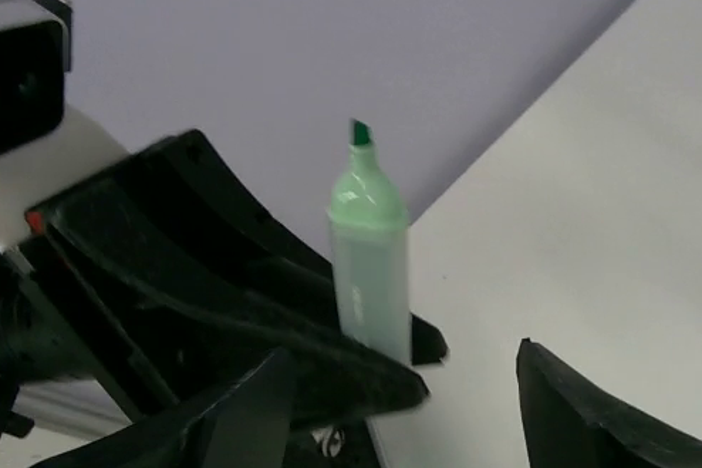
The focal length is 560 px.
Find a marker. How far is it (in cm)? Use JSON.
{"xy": [370, 273], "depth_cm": 16.2}
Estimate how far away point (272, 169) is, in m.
0.568
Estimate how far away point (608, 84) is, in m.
0.528
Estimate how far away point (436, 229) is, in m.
0.598
